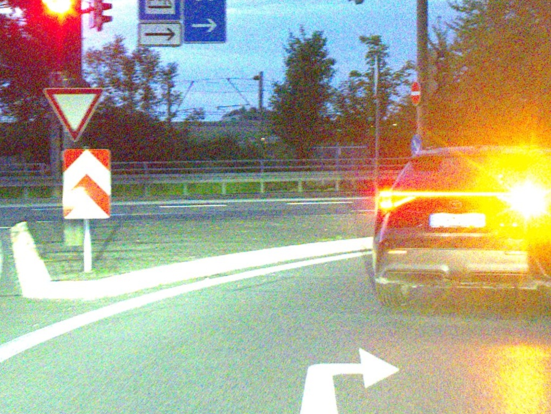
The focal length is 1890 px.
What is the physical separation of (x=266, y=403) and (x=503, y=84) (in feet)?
196

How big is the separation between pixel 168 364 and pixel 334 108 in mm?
61646

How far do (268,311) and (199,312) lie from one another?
718 mm

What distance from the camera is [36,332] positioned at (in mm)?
15873

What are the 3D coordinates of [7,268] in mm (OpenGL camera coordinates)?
(-3407, -774, -23928)

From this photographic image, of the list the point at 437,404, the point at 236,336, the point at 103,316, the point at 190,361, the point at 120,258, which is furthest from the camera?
the point at 120,258

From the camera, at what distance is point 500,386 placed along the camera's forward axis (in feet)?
42.5

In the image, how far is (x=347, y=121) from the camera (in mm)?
76084

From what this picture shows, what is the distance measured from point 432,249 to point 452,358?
3053mm

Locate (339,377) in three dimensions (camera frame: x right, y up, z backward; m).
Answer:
(0.45, -1.18, -13.25)

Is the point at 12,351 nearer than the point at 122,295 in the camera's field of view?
Yes

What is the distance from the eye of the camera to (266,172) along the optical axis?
2459 inches

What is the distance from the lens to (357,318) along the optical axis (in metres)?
17.5

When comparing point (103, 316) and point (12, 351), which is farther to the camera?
point (103, 316)

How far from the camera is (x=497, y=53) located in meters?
70.7

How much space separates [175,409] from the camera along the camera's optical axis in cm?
1137

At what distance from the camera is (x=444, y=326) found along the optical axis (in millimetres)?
17184

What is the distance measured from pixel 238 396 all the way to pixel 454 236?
5.63m

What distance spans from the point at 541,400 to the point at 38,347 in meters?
4.49

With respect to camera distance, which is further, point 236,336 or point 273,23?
point 273,23

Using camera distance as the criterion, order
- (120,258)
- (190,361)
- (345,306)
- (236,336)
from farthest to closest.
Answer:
(120,258) → (345,306) → (236,336) → (190,361)

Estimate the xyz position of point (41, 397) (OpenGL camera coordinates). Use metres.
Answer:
(-1.48, -1.20, -11.86)

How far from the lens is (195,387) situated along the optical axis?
1247 centimetres
